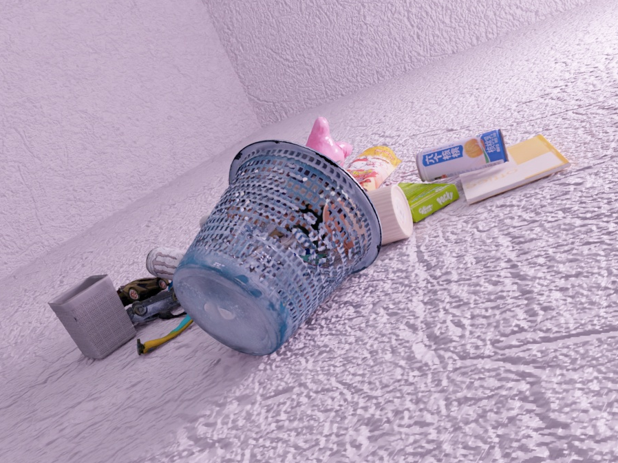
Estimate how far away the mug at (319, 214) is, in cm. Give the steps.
Opposite edges: (309, 180), (309, 257)
Actual size across the line of sight ≈ 12.5 cm
Size in pixels = 257 - 180 = 77 px
Focal length ≈ 630 px
Depth = focal length × actual size / size in pixels = 630 × 12.5 / 77 = 102.3 cm
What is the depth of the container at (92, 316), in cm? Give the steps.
Opposite edges: (74, 286), (116, 350)
Actual size across the line of sight ≈ 12.6 cm
Size in pixels = √((116 - 74)² + (350 - 286)²) = 77 px
Depth = focal length × actual size / size in pixels = 630 × 12.6 / 77 = 103.1 cm
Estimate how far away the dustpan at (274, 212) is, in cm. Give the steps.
Opposite edges: (189, 247), (360, 247)
Actual size across the line of sight ≈ 27.9 cm
Size in pixels = 360 - 189 = 171 px
Depth = focal length × actual size / size in pixels = 630 × 27.9 / 171 = 102.8 cm
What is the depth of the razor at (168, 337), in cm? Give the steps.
Opposite edges: (137, 349), (192, 320)
Actual size across the line of sight ≈ 9.5 cm
Size in pixels = √((192 - 137)² + (349 - 320)²) = 62 px
Depth = focal length × actual size / size in pixels = 630 × 9.5 / 62 = 96.5 cm
